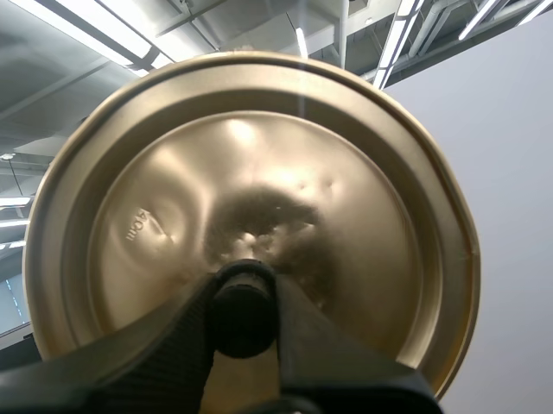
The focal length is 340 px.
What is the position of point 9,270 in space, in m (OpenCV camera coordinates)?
(-3.465, 0.870, 4.264)

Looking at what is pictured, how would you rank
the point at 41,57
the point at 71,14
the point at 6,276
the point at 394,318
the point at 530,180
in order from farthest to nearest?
the point at 6,276 > the point at 41,57 > the point at 71,14 > the point at 530,180 > the point at 394,318

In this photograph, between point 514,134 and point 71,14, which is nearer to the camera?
point 514,134

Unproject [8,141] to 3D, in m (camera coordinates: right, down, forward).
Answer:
(-2.921, -0.652, 3.572)

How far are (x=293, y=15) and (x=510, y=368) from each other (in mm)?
3540

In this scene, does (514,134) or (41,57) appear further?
(41,57)

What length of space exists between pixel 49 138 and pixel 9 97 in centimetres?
101.4

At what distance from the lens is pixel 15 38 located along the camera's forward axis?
238.2 centimetres

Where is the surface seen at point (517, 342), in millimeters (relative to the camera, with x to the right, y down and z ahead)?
(315, 188, 445)

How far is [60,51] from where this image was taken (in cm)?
265.9

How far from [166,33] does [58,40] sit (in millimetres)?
842

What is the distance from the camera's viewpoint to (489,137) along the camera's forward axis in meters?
0.435

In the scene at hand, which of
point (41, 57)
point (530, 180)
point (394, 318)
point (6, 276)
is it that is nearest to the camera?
point (394, 318)

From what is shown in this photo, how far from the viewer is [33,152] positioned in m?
4.005

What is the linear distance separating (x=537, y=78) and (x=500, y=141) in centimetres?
8.8

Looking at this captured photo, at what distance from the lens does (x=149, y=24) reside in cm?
271.6

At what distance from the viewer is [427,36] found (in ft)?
13.517

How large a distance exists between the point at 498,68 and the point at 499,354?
37.8cm

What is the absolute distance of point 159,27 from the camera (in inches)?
109.61

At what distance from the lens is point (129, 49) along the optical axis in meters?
1.906

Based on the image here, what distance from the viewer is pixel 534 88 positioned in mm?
423

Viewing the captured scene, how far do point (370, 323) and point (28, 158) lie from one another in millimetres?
5169

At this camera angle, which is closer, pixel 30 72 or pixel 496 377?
pixel 496 377
